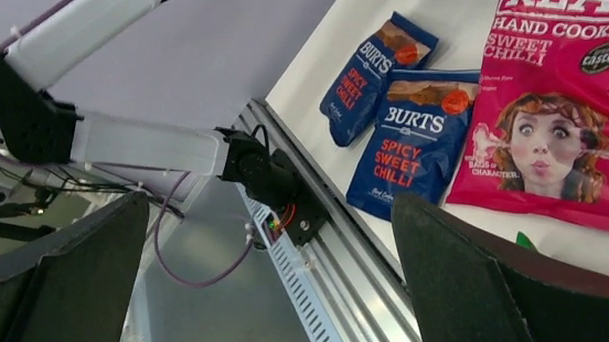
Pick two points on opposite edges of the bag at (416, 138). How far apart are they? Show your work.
Real span ≈ 18.9 cm
Endpoints: (386, 219), (443, 70)
Span in pixels = sqrt((443 - 386)^2 + (219 - 70)^2) = 160 px
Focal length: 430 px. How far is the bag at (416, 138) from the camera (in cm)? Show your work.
Depth = focal length * real span / span in pixels = 430 * 18.9 / 160 = 50.8 cm
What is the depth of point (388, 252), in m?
0.503
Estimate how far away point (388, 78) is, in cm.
58.3
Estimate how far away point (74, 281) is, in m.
0.093
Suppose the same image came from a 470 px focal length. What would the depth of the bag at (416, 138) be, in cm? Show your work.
Depth = focal length * real span / span in pixels = 470 * 18.9 / 160 = 55.5 cm
